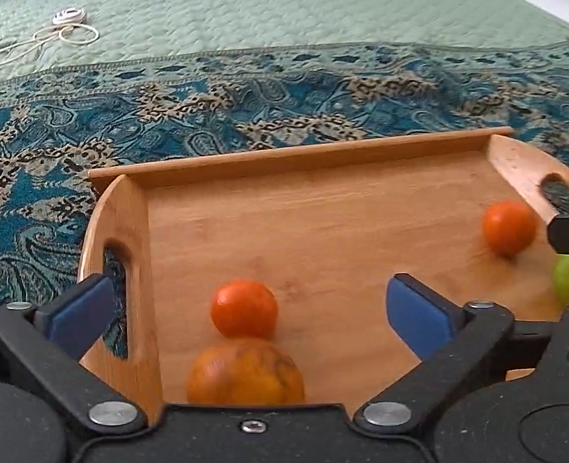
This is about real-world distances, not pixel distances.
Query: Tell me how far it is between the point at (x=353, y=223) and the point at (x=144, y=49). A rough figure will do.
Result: approx. 420 mm
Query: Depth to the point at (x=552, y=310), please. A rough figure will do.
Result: approx. 266 mm
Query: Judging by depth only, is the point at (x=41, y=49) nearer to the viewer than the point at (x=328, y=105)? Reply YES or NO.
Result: NO
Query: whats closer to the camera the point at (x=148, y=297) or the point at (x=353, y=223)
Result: the point at (x=148, y=297)
